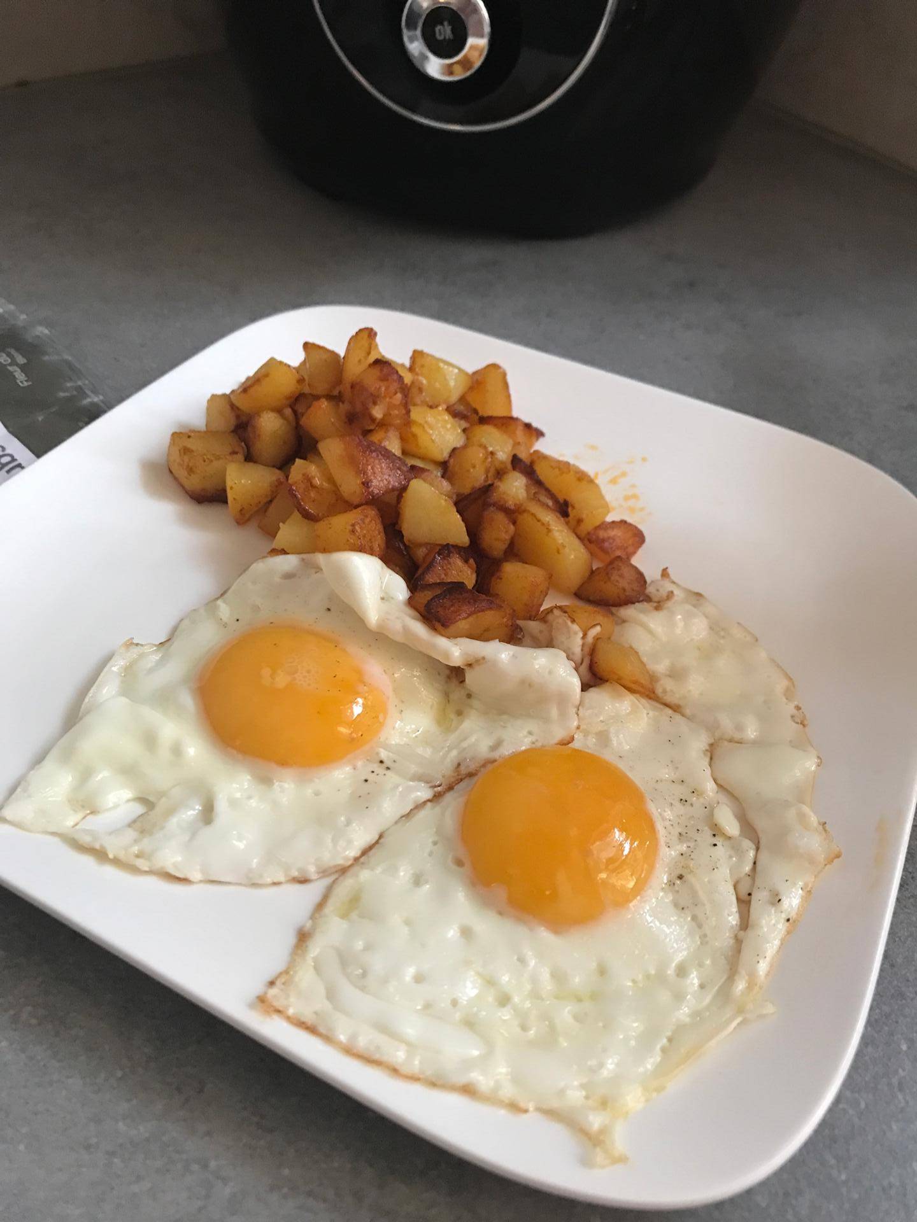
Question: What's the camera's distance to the fried egg at (581, 896), in mm? Return JSON.
Answer: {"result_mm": 343}

Question: The egg yolk at (559, 835) and the golden brown potato piece at (550, 547): which is further from the camera? Return JSON.
Answer: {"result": "golden brown potato piece"}

Question: Can you estimate how wide the golden brown potato piece at (550, 547) actually is, in mm? Return JSON.
Answer: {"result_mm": 13}

